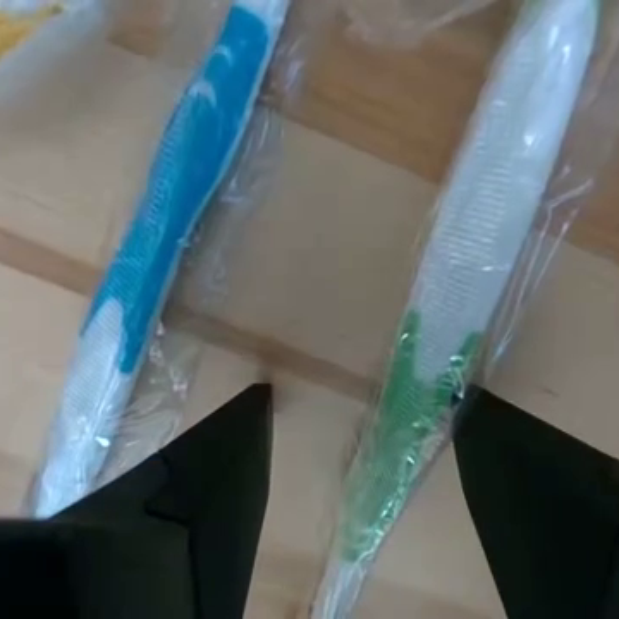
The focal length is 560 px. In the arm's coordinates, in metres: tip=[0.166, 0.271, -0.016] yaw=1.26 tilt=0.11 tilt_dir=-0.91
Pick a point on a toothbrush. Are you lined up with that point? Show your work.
Toothbrush: pixel (205, 128)
Spot straight below the gripper: (366, 406)
Gap right in the image ≈ -0.025 m
Gap up in the image ≈ 0.053 m
Image right, in the arm's axes = (cos(yaw), sin(yaw)) = (cos(1.26), sin(1.26)) = (0.306, 0.952)
Image up, in the arm's axes = (-sin(yaw), cos(yaw)) = (-0.952, 0.306)
Move = gap right * image right + gap up * image up = -0.025 * (0.306, 0.952) + 0.053 * (-0.952, 0.306) = (-0.058, -0.008) m
Goal = tip + move = (0.166, 0.271) + (-0.058, -0.008) = (0.108, 0.263) m
Distance to move = sqrt((-0.058)^2 + (-0.008)^2) = 0.059 m
Lined up (within 0.02 m)? 0.059 >= 0.02, so no
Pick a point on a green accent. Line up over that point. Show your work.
Green accent: pixel (404, 439)
Spot straight below the gripper: (366, 406)
Gap right in the image ≈ 0.008 m
Gap up in the image ≈ -0.004 m
Image right, in the arm's axes = (cos(yaw), sin(yaw)) = (cos(1.26), sin(1.26)) = (0.306, 0.952)
Image up, in the arm's axes = (-sin(yaw), cos(yaw)) = (-0.952, 0.306)
Move = gap right * image right + gap up * image up = 0.008 * (0.306, 0.952) + (-0.004) * (-0.952, 0.306) = (0.006, 0.006) m
Goal = tip + move = (0.166, 0.271) + (0.006, 0.006) = (0.172, 0.277) m
Distance to move = sqrt(0.006^2 + 0.006^2) = 0.008 m
Lined up before moving (within 0.02 m)? 0.008 < 0.02, so yes
